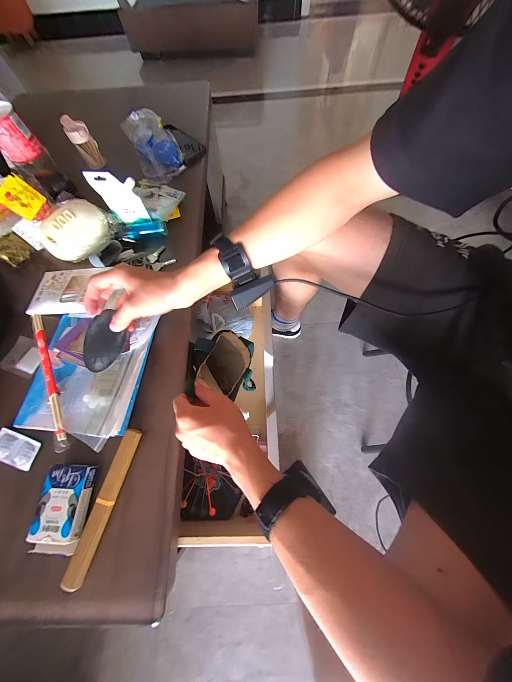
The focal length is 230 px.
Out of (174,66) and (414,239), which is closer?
(414,239)

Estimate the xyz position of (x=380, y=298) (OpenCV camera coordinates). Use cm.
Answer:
(20.7, -7.1, 37.6)

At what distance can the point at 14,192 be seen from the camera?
425 mm

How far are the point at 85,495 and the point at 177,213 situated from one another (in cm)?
54.6

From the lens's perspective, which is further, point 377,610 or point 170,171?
point 170,171

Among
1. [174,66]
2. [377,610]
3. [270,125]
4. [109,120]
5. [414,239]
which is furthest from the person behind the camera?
[174,66]

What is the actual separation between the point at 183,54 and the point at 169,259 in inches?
84.01

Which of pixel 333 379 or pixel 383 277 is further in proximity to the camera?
pixel 333 379

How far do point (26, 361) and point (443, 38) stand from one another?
0.947 meters

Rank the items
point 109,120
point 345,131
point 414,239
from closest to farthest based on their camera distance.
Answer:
1. point 414,239
2. point 109,120
3. point 345,131

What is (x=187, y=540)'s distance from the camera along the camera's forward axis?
39.7cm

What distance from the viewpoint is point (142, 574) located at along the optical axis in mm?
292

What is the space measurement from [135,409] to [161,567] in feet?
0.703

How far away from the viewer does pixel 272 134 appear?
131.9 centimetres

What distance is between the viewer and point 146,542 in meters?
0.306

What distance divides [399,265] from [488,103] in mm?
198

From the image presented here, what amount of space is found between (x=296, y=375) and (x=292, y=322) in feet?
0.627

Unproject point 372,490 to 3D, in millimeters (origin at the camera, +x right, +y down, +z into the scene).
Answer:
(354, 456, 689)

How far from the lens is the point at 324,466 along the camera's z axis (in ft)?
2.316

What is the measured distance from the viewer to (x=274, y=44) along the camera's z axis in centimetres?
170.2

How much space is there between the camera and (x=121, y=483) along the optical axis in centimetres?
32.5

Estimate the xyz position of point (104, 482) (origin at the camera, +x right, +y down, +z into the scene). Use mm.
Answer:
(-215, 201, 320)

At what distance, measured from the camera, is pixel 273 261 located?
0.329 m
